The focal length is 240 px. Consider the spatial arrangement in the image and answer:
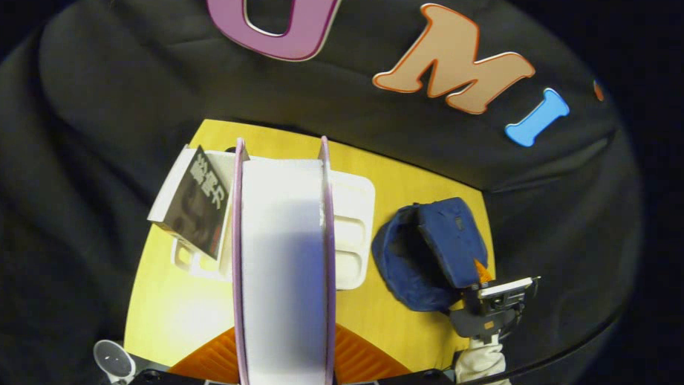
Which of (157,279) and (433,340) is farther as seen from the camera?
(433,340)

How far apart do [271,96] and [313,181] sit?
539mm

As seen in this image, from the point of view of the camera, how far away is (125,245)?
0.537m

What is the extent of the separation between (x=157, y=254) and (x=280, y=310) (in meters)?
0.523

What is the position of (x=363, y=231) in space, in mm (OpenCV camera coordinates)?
(42, 82, 445)

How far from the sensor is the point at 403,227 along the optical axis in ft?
2.041

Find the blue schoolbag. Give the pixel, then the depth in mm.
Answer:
(425, 256), 604 mm

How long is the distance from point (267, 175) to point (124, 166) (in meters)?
0.735

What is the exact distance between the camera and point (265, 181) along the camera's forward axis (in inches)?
3.57

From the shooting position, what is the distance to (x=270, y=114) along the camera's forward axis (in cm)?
60.4

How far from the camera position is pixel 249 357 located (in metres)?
0.063

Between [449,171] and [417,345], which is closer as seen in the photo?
[417,345]

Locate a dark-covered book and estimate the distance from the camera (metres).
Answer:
[200, 203], 0.357 metres

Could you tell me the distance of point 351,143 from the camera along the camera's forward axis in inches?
28.66

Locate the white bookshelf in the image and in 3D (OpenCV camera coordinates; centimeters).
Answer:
[353, 232], at (2.2, 8.4, 44.3)

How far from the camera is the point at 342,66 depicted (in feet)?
1.430

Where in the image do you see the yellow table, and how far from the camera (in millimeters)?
[170, 319], 343 millimeters

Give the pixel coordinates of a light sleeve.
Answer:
[486,370]

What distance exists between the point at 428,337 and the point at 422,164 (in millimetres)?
606

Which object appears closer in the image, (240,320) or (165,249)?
(240,320)

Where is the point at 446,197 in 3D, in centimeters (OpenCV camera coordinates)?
(38.7, 0.7, 81.6)

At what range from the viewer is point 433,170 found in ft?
2.670
